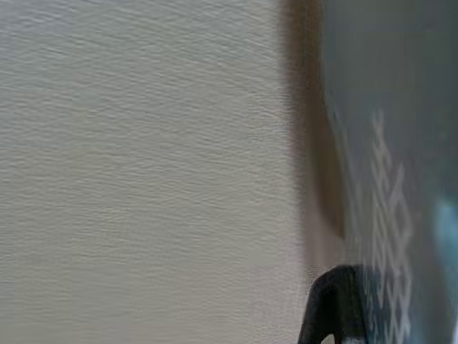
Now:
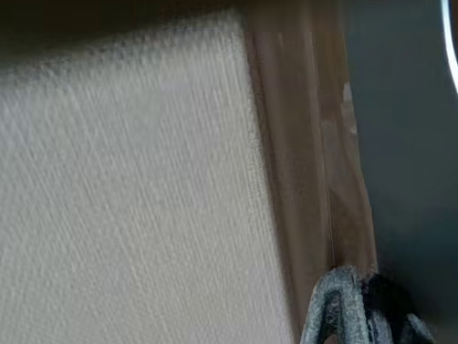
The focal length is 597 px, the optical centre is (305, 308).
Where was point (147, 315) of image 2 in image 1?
[152, 94]
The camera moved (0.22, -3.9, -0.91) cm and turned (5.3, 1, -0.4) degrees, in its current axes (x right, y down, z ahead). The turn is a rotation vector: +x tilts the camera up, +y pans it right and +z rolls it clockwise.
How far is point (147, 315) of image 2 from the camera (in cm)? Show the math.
Same point in image 1: (152, 94)
Lens distortion: small
Without the rotation = (152, 94) rotated by (-5.3, -1, 0.4) degrees = (147, 153)
Parallax in y = 153 - 315 = -162 px
Pixels from centre = 153 - 308 = -155 px
Depth = (focal length * move down - pixels from centre * move ahead) / parallax = (597 * (-3.9) - (-155) * (-0.91)) / (-162) = (-2328.3 - 141.05) / (-162) = -2469.35 / (-162) = 15.2 cm
